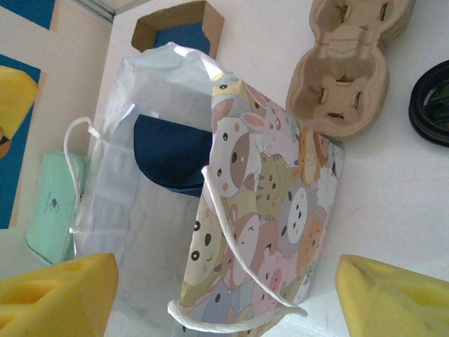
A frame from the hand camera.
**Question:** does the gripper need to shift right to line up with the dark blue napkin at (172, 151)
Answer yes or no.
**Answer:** no

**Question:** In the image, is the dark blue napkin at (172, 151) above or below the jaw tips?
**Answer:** Above.

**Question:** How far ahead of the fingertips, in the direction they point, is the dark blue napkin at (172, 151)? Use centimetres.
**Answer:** Approx. 15.5 centimetres.

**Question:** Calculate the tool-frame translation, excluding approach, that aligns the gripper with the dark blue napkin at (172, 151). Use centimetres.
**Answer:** 4.8 centimetres left, then 2.4 centimetres down.

